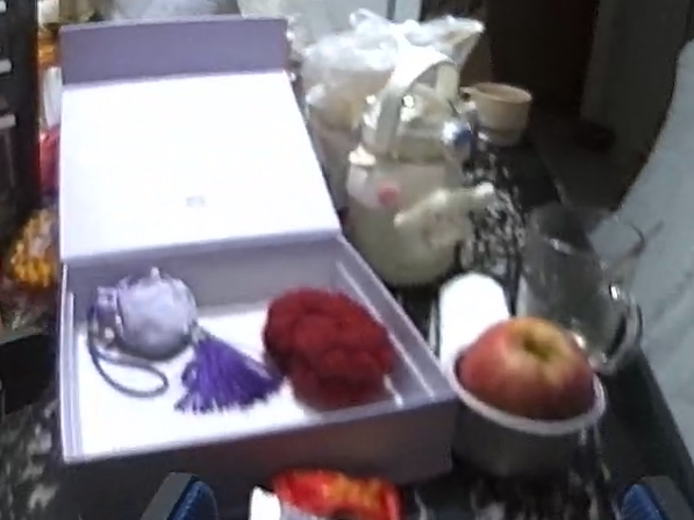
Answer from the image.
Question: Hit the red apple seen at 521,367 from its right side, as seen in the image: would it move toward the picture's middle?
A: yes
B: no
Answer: A: yes

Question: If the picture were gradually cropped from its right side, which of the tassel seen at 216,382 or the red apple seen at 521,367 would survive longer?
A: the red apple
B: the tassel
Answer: B: the tassel

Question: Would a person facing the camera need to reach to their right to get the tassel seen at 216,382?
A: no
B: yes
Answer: B: yes

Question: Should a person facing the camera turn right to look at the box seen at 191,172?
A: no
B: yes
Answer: B: yes

